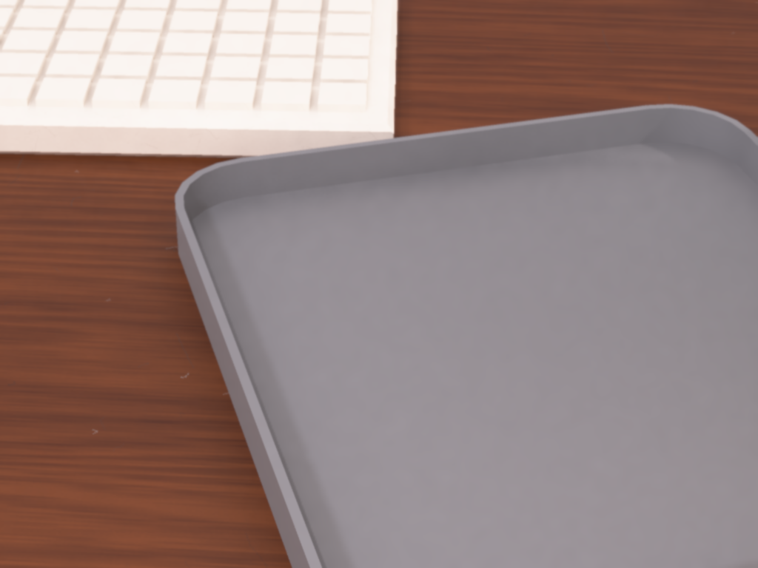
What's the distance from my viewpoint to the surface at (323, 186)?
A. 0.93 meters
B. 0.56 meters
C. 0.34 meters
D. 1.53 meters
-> B.
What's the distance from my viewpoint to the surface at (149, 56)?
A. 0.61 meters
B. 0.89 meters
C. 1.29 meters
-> A.
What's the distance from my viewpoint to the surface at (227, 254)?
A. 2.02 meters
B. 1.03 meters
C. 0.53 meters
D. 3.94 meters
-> C.
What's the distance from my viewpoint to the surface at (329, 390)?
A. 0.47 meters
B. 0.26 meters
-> A.
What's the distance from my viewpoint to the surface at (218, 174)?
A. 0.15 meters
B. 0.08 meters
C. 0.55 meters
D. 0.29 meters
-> C.
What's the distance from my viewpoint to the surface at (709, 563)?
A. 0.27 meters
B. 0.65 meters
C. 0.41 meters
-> C.
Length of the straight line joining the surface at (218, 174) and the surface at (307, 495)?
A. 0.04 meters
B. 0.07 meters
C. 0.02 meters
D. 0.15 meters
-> D.
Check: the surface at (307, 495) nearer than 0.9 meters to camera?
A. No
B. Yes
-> B.
